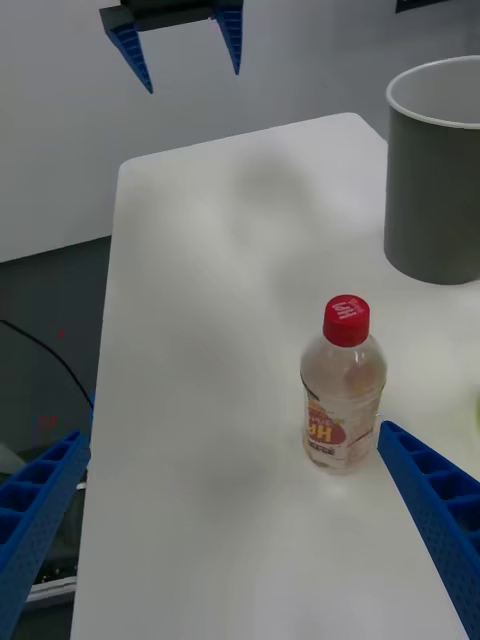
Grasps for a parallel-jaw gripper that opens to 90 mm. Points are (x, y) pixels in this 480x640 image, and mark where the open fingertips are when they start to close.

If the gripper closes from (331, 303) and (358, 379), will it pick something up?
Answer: Yes

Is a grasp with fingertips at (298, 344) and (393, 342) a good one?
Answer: Yes

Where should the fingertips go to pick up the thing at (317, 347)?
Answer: [[294, 346], [398, 347]]

